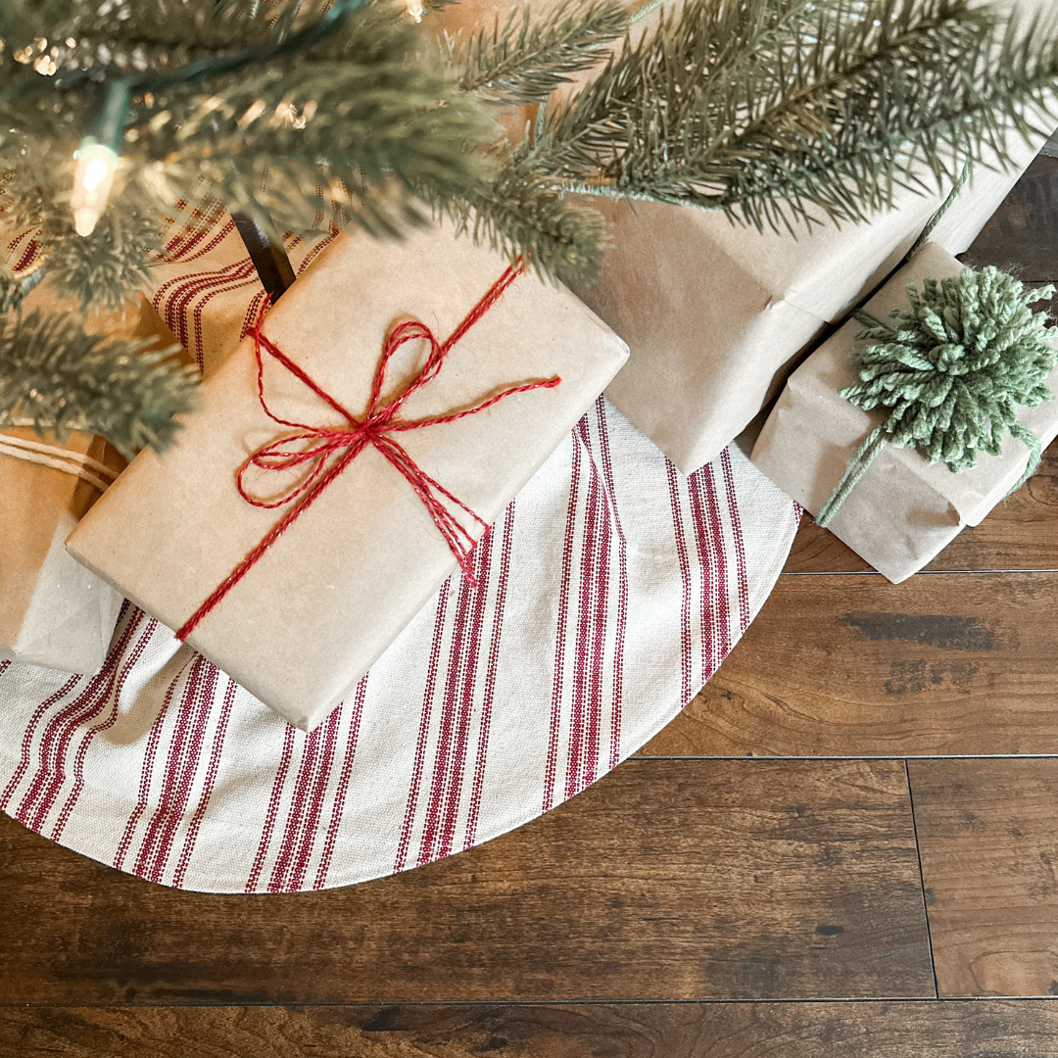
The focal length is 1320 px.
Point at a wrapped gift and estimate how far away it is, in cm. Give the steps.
Position in the image: (347, 459)
Edges: (173, 629), (542, 281)
Apparent size = sqrt((542 - 173)^2 + (629 - 281)^2) = 507 px
True size ≈ 28.0 cm
Distance from the camera = focal length * true size / apparent size = 1320 * 28.0 / 507 = 72.9 cm
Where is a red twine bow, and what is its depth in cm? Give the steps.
Position in the image: (358, 439)
Edges: (176, 633), (519, 271)
Apparent size = sqrt((519 - 176)^2 + (633 - 271)^2) = 499 px
True size ≈ 27.5 cm
Distance from the camera = focal length * true size / apparent size = 1320 * 27.5 / 499 = 72.7 cm
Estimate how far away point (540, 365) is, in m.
0.747
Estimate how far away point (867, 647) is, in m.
0.897
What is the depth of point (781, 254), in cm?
71.5
